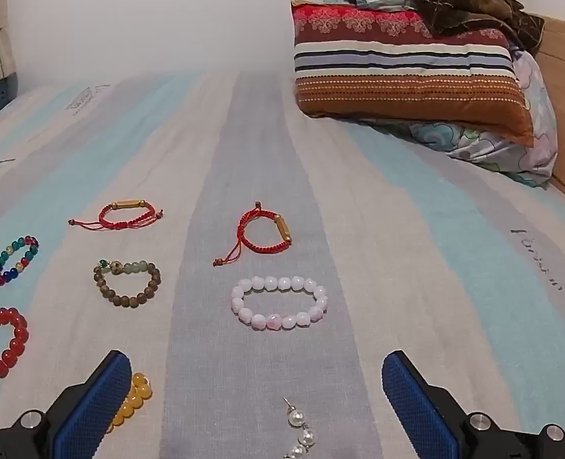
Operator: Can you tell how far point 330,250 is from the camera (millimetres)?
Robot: Approx. 322 mm
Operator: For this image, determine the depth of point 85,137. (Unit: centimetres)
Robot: Approx. 59.1 cm
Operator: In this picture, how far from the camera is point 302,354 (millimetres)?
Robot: Approx. 219 mm
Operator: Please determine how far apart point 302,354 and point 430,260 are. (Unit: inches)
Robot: Approx. 7.8 in
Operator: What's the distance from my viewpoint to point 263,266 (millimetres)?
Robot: Approx. 291 mm
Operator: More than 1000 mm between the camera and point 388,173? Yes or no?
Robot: No
